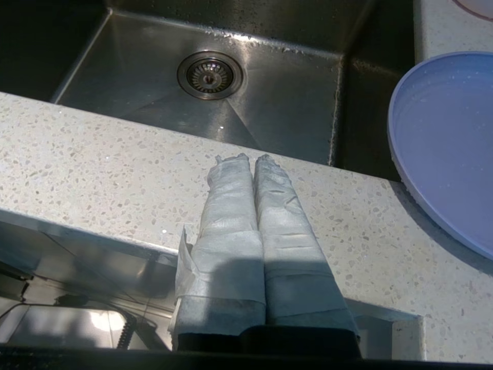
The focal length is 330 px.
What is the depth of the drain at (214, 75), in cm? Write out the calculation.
Real span ≈ 12.3 cm
Edge pixels: (177, 75), (242, 75)
Span in the image = 242 − 177 = 65 px
Distance = focal length × real span / span in the image = 330 × 12.3 / 65 = 62.4 cm
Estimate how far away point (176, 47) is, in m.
0.67
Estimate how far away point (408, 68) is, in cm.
36.9
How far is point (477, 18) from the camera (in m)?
0.37
